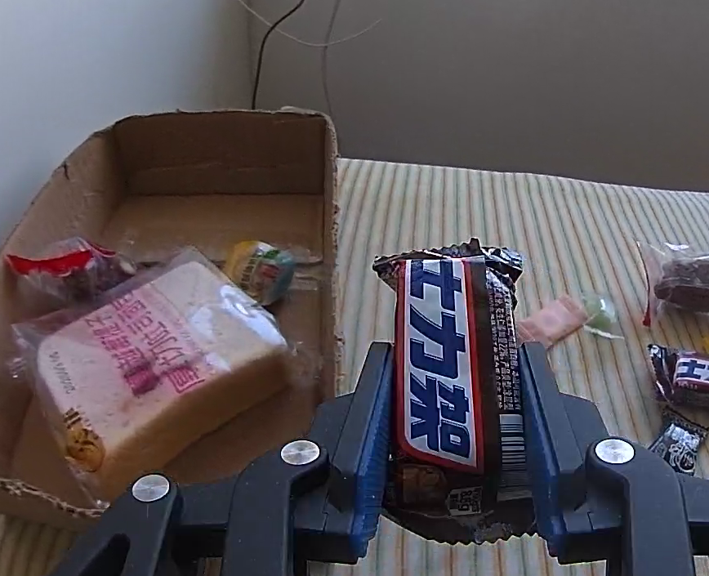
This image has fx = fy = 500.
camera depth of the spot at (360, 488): 7.7 cm
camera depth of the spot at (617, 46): 56.4 cm
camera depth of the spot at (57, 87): 30.2 cm
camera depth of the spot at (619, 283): 28.9 cm
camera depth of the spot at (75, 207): 28.1 cm
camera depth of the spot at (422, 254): 13.2 cm
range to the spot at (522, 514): 9.4 cm
